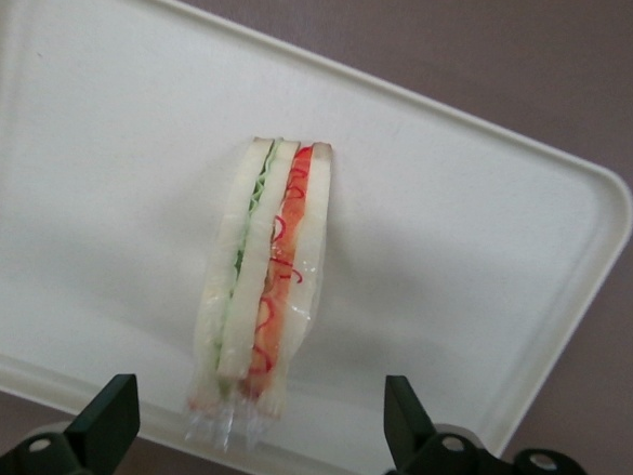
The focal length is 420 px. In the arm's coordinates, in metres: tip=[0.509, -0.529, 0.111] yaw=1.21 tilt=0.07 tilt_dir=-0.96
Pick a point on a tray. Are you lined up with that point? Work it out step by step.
Tray: at (118, 103)
Spot straight below the gripper: (267, 368)
Gap right in the picture ≈ -0.093 m
Gap up in the picture ≈ 0.116 m
Picture right, in the arm's axes = (cos(yaw), sin(yaw)) = (cos(1.21), sin(1.21)) = (0.353, 0.936)
Picture up, in the arm's axes = (-sin(yaw), cos(yaw)) = (-0.936, 0.353)
Move = gap right · picture right + gap up · picture up = -0.093 · (0.353, 0.936) + 0.116 · (-0.936, 0.353) = (-0.141, -0.046) m
Target = tip + move = (0.509, -0.529) + (-0.141, -0.046) = (0.368, -0.575) m
Distance to move = √((-0.141)² + (-0.046)²) = 0.148 m
Lined up (within 0.02 m)? 0.148 ≥ 0.02, so no
